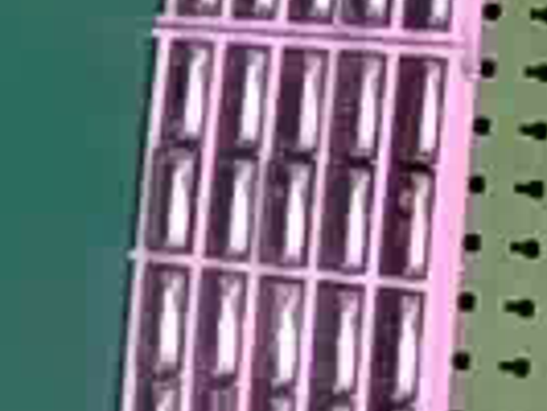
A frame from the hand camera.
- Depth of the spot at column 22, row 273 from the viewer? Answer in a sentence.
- I'd say 21.7 in.
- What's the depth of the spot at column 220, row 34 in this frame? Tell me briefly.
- Roughly 25.3 in from the viewpoint.
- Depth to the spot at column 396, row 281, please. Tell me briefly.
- 23.8 in.
